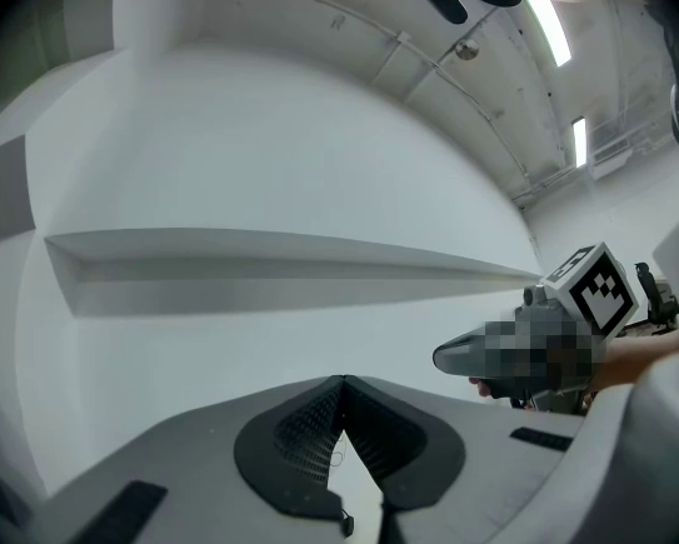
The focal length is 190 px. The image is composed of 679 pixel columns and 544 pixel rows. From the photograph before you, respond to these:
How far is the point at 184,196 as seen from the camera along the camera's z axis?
320mm

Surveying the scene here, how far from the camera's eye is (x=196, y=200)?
0.330m

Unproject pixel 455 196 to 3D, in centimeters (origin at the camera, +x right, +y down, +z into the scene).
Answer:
(69.3, -46.1, 99.6)

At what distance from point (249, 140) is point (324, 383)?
606 mm

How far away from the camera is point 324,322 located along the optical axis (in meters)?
0.544

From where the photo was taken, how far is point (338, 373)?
1.654ft

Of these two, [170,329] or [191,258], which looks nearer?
[170,329]

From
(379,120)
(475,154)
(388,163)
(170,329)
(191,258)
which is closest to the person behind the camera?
(170,329)

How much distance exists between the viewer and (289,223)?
0.411 m

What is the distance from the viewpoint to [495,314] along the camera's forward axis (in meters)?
1.109

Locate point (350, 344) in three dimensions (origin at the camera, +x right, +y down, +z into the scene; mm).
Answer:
(34, 224, 555)

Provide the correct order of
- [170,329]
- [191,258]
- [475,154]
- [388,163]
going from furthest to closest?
1. [475,154]
2. [388,163]
3. [191,258]
4. [170,329]

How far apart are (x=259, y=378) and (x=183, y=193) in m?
0.463

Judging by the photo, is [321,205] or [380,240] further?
[380,240]

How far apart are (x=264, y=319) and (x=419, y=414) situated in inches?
18.86

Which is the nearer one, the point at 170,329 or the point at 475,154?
the point at 170,329

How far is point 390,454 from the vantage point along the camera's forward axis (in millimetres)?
60

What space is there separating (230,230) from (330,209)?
0.247 m

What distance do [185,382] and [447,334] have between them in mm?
977

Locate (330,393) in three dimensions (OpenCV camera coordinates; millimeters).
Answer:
(-5, 64, 87)

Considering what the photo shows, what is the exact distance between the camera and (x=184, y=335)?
1.207ft

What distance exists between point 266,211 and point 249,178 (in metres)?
0.107

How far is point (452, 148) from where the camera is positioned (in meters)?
1.557
